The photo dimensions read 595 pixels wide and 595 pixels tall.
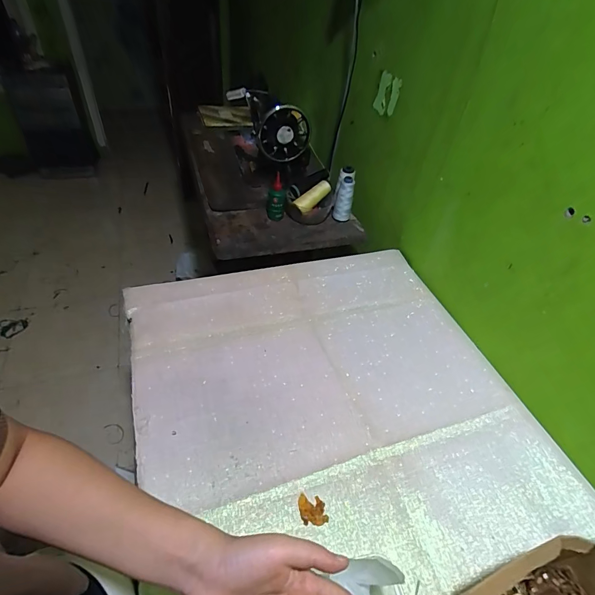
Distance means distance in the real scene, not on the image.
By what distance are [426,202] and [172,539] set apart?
0.703m

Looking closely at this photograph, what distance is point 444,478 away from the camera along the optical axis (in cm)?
50.5

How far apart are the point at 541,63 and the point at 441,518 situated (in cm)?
60.5

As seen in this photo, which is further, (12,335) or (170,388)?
(12,335)

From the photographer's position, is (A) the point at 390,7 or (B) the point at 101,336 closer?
(A) the point at 390,7

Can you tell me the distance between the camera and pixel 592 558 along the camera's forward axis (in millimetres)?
368

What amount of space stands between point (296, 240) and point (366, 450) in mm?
514

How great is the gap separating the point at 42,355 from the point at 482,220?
1607 mm

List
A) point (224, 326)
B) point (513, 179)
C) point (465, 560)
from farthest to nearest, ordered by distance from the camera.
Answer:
point (224, 326)
point (513, 179)
point (465, 560)

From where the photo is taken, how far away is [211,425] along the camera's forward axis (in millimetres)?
538

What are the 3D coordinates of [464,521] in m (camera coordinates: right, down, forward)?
(0.216, 0.289, 0.468)

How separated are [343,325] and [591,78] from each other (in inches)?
19.14

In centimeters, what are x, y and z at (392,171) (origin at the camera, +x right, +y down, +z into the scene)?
(22.4, -29.7, 85.2)

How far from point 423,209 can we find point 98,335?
135.6cm

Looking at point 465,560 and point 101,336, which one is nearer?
point 465,560

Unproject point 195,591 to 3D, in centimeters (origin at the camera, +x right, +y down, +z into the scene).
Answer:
(-7.7, 22.0, 27.1)

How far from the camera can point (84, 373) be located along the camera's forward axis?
1.396 metres

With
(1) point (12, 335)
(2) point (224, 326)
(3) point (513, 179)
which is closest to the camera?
(3) point (513, 179)

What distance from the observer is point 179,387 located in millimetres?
574

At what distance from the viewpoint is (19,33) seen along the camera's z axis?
78.52 inches

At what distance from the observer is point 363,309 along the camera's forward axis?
72.7 cm

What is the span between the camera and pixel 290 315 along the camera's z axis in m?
0.698

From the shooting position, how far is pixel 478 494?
49.5 centimetres
